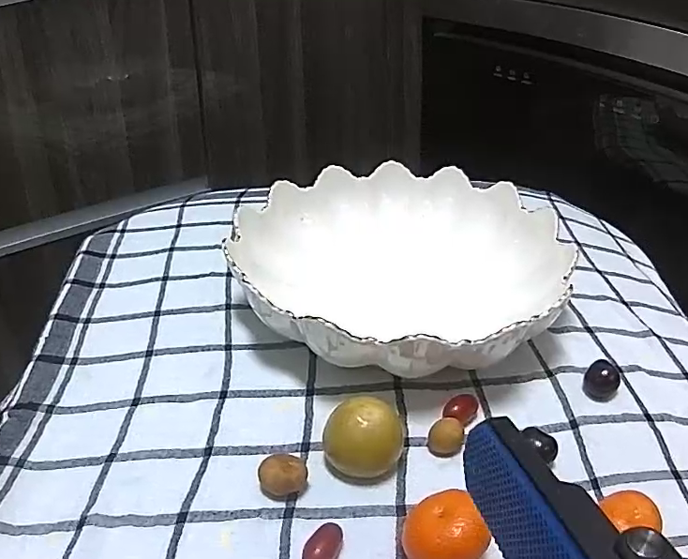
I'm checking: pixel x=153, y=102 further than 1 m from the camera? Return a boolean.
false
Is it pixel x=597, y=374 or pixel x=129, y=162 that's farther from the camera?
pixel x=129, y=162
What depth does the camera see pixel x=502, y=438 at (metres)? Number only.
0.105
Relative to the camera, is pixel x=131, y=287 farther off than pixel x=142, y=203? Return a boolean.
false
Can you tell how far pixel x=302, y=54 is from the camera (metres)? Number only.
0.866
Measure pixel x=129, y=162 to pixel x=153, y=102, straight line. Use metres. Number only.
0.094
